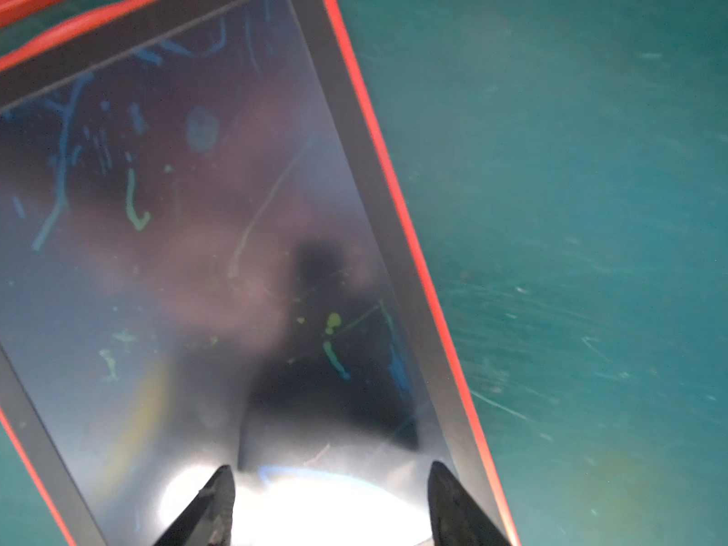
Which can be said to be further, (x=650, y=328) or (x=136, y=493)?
(x=650, y=328)

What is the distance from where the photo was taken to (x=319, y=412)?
10.2cm

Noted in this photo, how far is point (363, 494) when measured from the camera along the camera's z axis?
106 mm

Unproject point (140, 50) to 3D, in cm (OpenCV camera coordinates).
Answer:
(-6.7, -6.2, 8.8)

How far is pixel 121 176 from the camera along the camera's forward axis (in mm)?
89

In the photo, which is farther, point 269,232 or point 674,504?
point 674,504

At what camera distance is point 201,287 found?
94mm

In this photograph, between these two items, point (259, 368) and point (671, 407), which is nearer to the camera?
point (259, 368)

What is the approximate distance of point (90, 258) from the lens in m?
0.09

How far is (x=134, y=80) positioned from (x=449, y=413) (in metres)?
0.14

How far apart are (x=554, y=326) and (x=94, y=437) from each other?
0.16 meters

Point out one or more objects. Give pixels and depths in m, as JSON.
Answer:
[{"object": "tablet", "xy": [182, 235], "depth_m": 0.093}]

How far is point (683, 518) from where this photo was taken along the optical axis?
124mm

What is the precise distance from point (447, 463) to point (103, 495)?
0.12m

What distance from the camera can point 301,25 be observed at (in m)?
0.10

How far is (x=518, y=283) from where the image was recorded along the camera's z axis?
110 millimetres

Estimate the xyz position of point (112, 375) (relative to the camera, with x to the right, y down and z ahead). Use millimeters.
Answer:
(-84, 32, 91)

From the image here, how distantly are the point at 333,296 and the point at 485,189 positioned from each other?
0.195 feet
